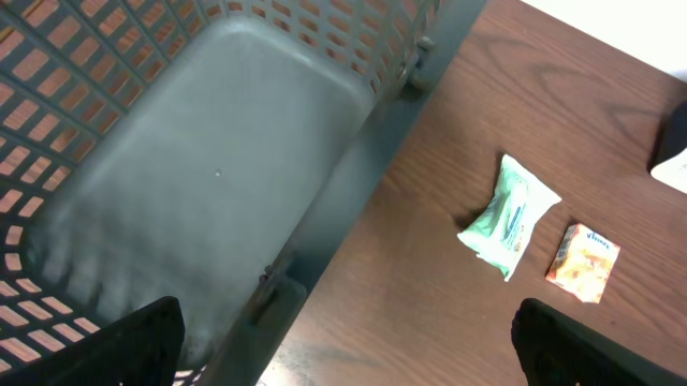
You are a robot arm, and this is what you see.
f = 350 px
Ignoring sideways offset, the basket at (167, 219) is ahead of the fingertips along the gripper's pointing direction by 25 centimetres.
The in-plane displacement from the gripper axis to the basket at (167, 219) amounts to 19 centimetres left and 11 centimetres down.
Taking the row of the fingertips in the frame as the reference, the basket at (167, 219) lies above it.
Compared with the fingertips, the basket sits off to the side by 19 centimetres left.
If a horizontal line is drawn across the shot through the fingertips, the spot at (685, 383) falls below it.
